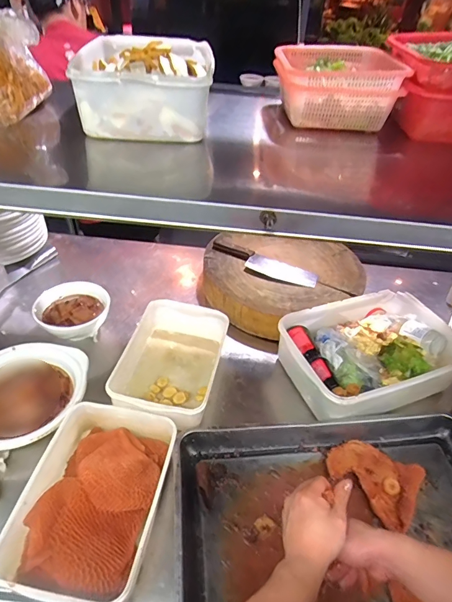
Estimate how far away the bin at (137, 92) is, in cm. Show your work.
Edge pixels: (67, 75), (213, 75)
Physical span ~ 25.3 cm
Span in pixels = 213 - 67 = 146 px
Focal length ~ 400 px
Distance from the camera = focal length * physical span / span in pixels = 400 * 25.3 / 146 = 69.3 cm
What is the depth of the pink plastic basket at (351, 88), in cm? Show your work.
Edge pixels: (273, 65), (412, 74)
Physical span ~ 26.4 cm
Span in pixels = sqrt((412 - 273)**2 + (74 - 65)**2) = 139 px
Distance from the camera = focal length * physical span / span in pixels = 400 * 26.4 / 139 = 76.0 cm
